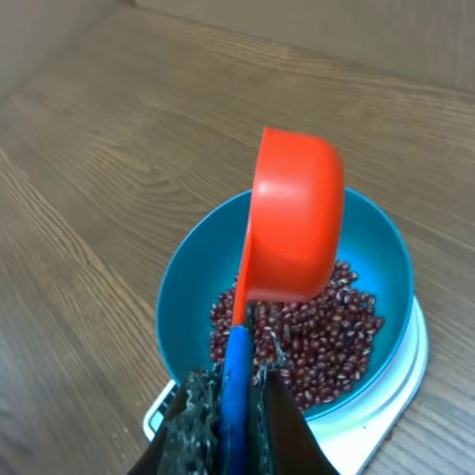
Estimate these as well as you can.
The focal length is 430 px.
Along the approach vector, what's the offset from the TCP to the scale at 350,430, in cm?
Around 13.1 centimetres.
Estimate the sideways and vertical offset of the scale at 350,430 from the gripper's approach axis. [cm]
Right by 6.6 centimetres; down by 16.2 centimetres.
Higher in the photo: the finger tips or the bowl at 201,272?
The bowl at 201,272.
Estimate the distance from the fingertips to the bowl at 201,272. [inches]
Around 9.4 inches.
